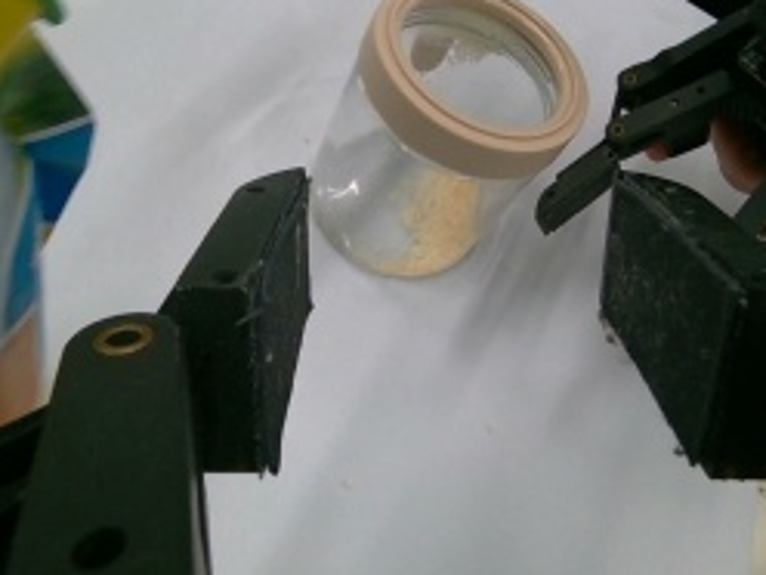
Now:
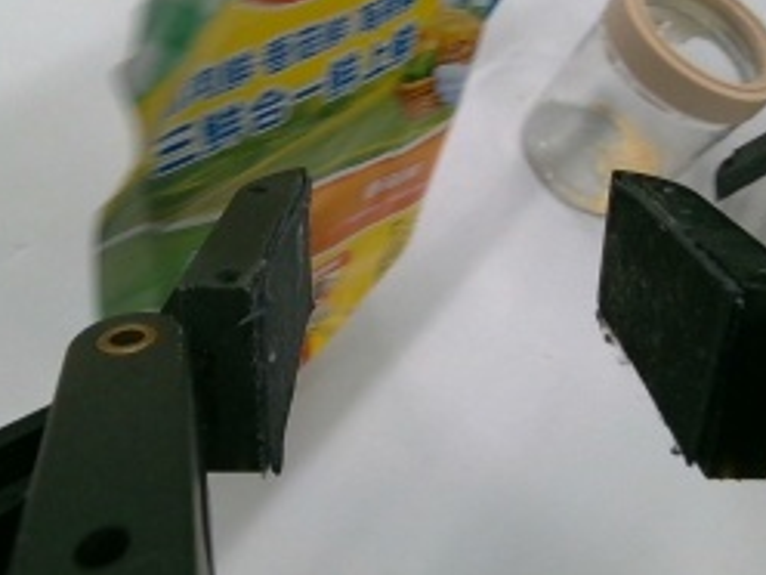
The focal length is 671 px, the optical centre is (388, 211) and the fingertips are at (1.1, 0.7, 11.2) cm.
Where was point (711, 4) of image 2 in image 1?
[498, 17]
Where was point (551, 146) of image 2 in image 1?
[347, 198]
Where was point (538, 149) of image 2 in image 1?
[331, 206]
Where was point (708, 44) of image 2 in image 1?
[505, 61]
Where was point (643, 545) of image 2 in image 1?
out of view
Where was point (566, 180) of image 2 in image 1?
[365, 243]
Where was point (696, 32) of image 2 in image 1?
[490, 47]
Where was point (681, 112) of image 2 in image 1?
[464, 171]
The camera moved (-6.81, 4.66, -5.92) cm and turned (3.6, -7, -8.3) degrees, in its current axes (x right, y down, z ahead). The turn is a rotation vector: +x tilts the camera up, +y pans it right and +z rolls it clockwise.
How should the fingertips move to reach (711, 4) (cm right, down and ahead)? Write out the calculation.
Same point in image 1: (498, 17)
Lens distortion: small
Corrected for the turn = (498, 17) rotated by (-3.6, 7, 8.3) degrees = (606, 81)
Parallax in x = 606 − 711 = -105 px
Pixels from centre = 606 − 388 = 218 px
Depth = (focal length × move right − pixels from centre × move ahead) / parallax = (671 × (-6.81) − 218 × (-5.92)) / (-105) = (-4569.51 − (-1290.56)) / (-105) = -3278.95 / (-105) = 31.2 cm
Right of the camera = (x − centre x) × depth / focal length = (711 − 388) × 31.2 / 671 = 15.0 cm
Down from the camera = (y − centre y) × depth / focal length = (4 − 211) × 31.2 / 671 = -9.6 cm
From the fingertips = (right, down, depth) − fingertips = (15.0, -9.6, 31.2) − (1.1, 0.7, 11.2) = (13.9, -10.3, 20.0) cm
Between the fingers? no
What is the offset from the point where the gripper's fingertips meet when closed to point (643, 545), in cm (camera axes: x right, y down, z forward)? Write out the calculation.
Same point in image 1: out of view, so can't triangulate
Depth by eye ≈ 25.5 cm
Right of the camera ≈ 9.8 cm
Down from the camera ≈ 12.8 cm
From the fingertips = (right, down, depth) − fingertips = (9.8, 12.8, 25.5) − (1.1, 0.7, 11.2) = (8.7, 12.1, 14.3) cm
Between the fingers? no
